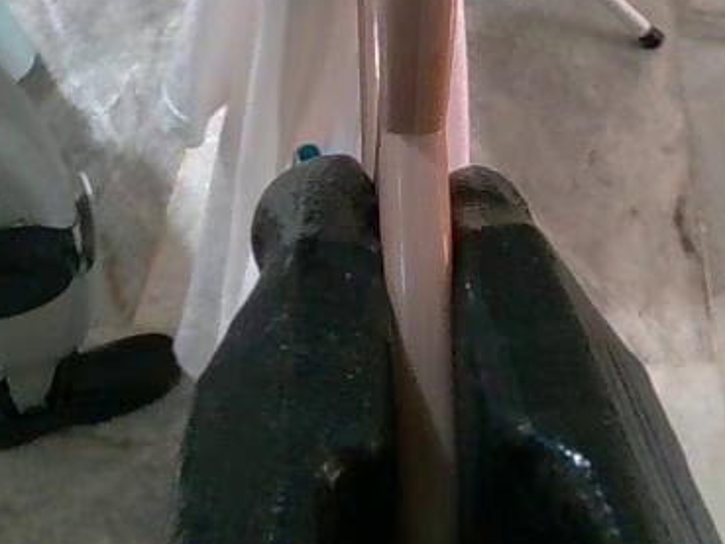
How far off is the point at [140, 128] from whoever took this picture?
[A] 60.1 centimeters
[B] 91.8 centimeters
B
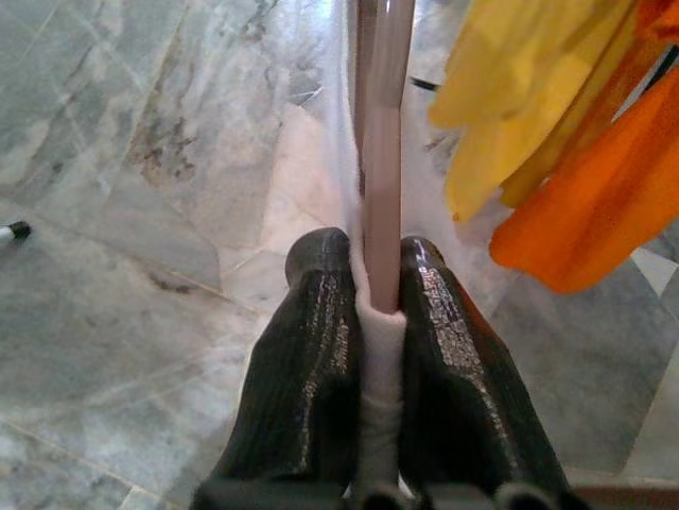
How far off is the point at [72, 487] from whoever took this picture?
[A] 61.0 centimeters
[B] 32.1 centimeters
A
